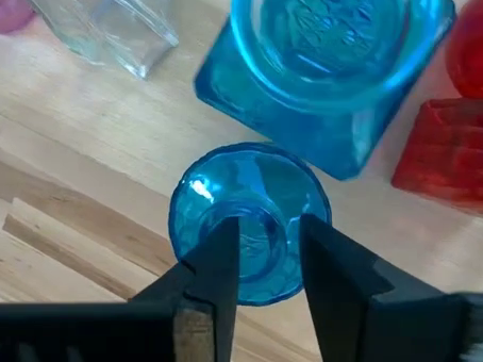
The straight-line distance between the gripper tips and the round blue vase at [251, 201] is 1.1 cm.
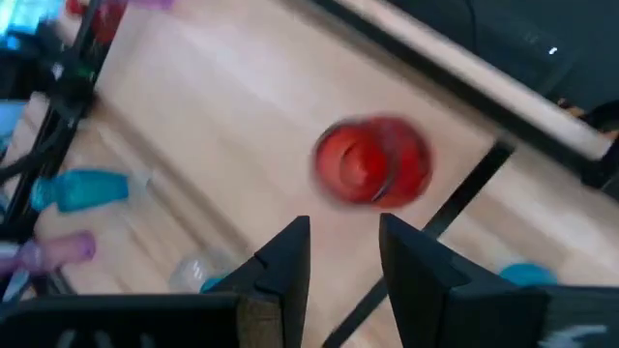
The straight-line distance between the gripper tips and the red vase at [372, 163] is 5.9 cm.
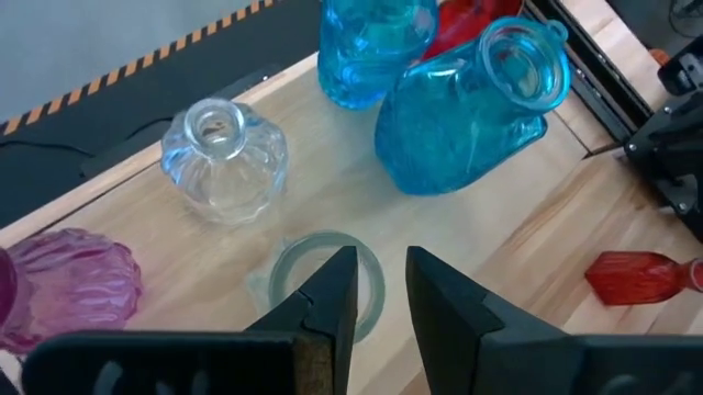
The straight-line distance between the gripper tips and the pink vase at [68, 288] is 13.5 cm.
